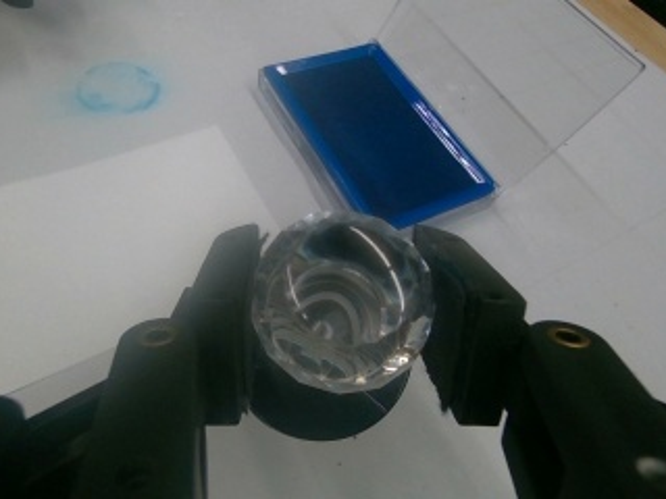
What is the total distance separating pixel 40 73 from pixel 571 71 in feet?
0.973

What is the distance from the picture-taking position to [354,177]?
24.5 cm

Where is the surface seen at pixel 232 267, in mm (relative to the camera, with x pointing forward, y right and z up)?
(85, -19, -3)

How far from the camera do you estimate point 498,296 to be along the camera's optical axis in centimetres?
7.9

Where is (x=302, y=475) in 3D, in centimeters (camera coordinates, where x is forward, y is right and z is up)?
(18.0, -1.2, -9.1)

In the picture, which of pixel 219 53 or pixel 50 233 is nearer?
pixel 50 233

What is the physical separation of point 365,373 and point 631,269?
0.248 m

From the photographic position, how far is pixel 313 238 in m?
0.089

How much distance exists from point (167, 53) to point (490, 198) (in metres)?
0.222

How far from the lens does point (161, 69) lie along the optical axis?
280mm

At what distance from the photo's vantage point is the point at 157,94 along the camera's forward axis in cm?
26.9

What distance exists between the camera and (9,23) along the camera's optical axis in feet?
0.907

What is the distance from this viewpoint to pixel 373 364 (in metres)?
0.081

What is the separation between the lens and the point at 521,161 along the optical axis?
29.6 centimetres

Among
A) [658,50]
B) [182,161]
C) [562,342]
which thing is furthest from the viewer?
[658,50]

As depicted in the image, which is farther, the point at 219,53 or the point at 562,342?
the point at 219,53
